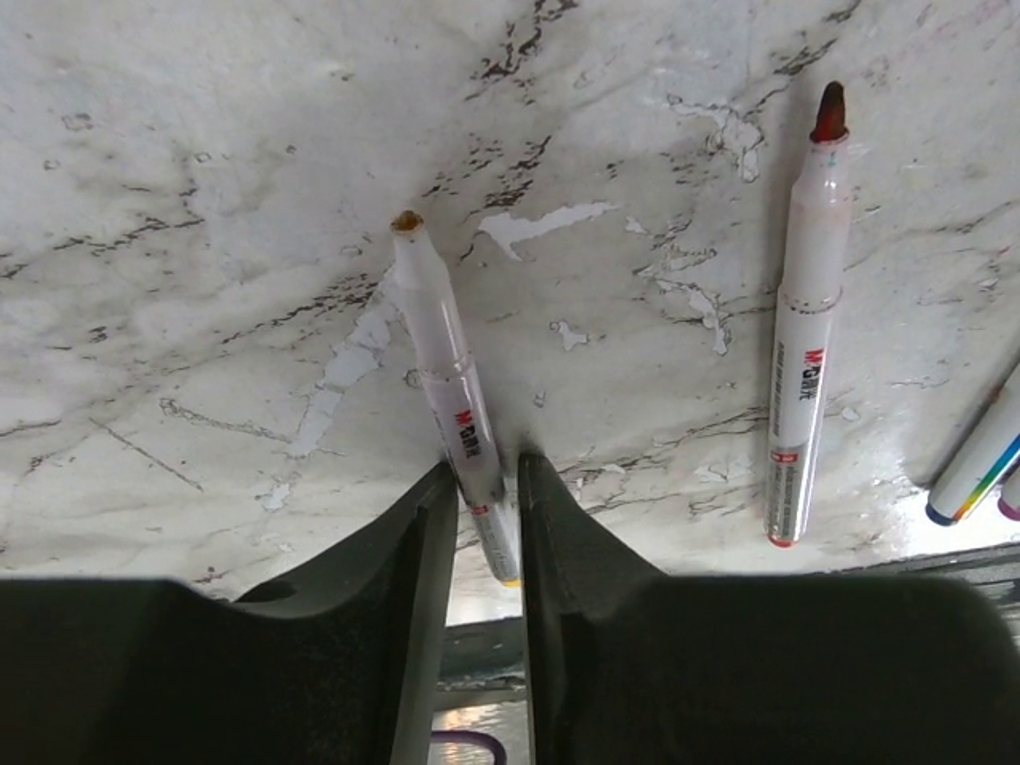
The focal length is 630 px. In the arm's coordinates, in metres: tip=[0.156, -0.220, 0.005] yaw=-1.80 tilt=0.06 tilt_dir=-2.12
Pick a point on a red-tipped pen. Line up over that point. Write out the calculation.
Red-tipped pen: at (804, 351)
Spot straight below the gripper: (485, 468)
Gap right in the picture ~ 0.055 m
Gap up in the picture ~ 0.050 m
Picture right, in the arm's axes = (cos(yaw), sin(yaw)) = (cos(-1.80), sin(-1.80)) = (-0.227, -0.974)
Picture up, in the arm's axes = (-sin(yaw), cos(yaw)) = (0.974, -0.227)
Move = gap right * picture right + gap up * picture up = 0.055 * (-0.227, -0.974) + 0.050 * (0.974, -0.227) = (0.036, -0.065) m
Target = tip + move = (0.156, -0.220) + (0.036, -0.065) = (0.192, -0.285) m
Distance to move = sqrt(0.036**2 + (-0.065)**2) = 0.074 m
Lined up before moving (within 0.02 m)? 0.074 >= 0.02, so no
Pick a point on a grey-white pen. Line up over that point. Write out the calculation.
Grey-white pen: at (440, 335)
Spot straight below the gripper: (485, 468)
Gap right in the picture ~ -0.006 m
Gap up in the picture ~ 0.054 m
Picture right, in the arm's axes = (cos(yaw), sin(yaw)) = (cos(-1.80), sin(-1.80)) = (-0.227, -0.974)
Picture up, in the arm's axes = (-sin(yaw), cos(yaw)) = (0.974, -0.227)
Move = gap right * picture right + gap up * picture up = -0.006 * (-0.227, -0.974) + 0.054 * (0.974, -0.227) = (0.054, -0.006) m
Target = tip + move = (0.156, -0.220) + (0.054, -0.006) = (0.210, -0.226) m
Distance to move = sqrt(0.054**2 + (-0.006)**2) = 0.054 m
Lined up before moving (within 0.02 m)? 0.054 >= 0.02, so no
